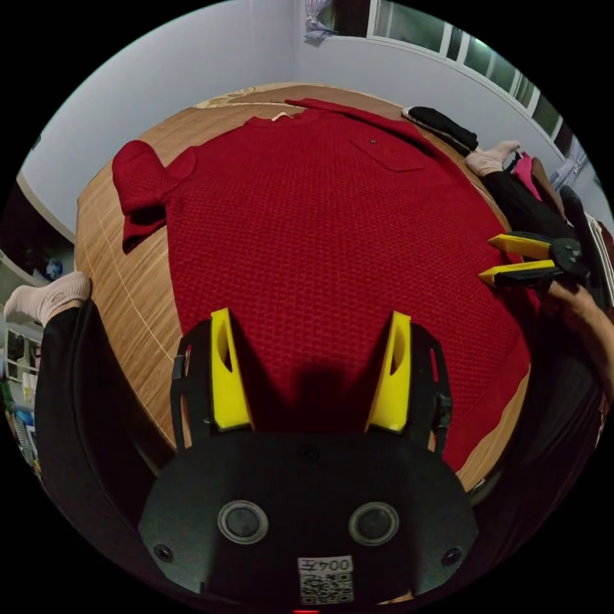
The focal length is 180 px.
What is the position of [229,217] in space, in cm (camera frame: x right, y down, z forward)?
(-10.5, -12.6, 20.1)

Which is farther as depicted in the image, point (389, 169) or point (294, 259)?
point (389, 169)

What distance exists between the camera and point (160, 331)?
17.3 centimetres

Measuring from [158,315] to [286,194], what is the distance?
0.233 metres

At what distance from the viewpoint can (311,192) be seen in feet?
0.719

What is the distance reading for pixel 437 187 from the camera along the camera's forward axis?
24.5 centimetres

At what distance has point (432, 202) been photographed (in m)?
0.231

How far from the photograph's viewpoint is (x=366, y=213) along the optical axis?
0.213m

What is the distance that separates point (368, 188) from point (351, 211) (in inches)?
2.63

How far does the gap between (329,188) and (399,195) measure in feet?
0.378

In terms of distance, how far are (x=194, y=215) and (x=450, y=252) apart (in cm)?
37.2

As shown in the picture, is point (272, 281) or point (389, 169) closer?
point (272, 281)

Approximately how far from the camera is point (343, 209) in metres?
0.214

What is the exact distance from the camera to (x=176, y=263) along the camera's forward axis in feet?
0.586

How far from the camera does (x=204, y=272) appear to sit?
0.178m

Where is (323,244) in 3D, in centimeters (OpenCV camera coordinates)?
(1.5, -7.8, 19.5)

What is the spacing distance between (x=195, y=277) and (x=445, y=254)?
0.324m

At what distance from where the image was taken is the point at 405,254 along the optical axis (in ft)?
0.642

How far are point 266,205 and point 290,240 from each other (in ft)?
0.229

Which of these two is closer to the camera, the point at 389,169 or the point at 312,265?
the point at 312,265

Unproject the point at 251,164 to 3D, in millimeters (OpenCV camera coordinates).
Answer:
(-101, -259, 236)
